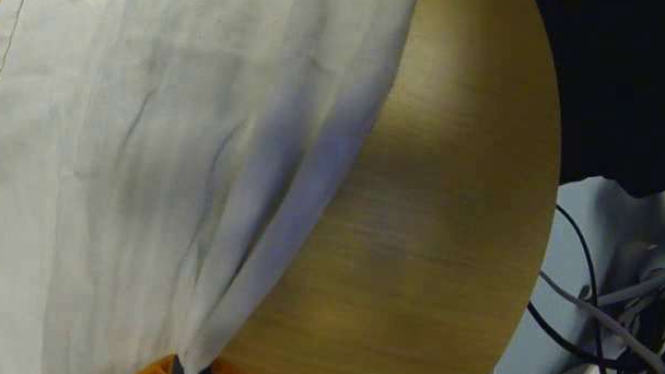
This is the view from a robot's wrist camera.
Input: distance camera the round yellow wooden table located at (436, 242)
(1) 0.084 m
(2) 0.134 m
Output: 2
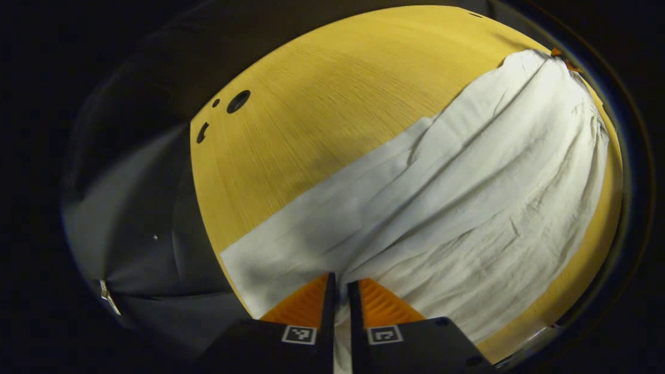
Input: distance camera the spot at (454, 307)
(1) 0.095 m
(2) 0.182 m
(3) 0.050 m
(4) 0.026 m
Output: 1
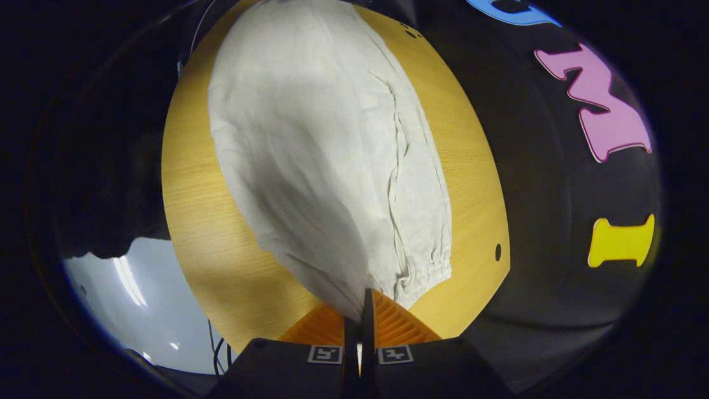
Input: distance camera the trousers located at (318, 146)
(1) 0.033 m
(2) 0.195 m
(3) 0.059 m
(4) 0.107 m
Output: 2
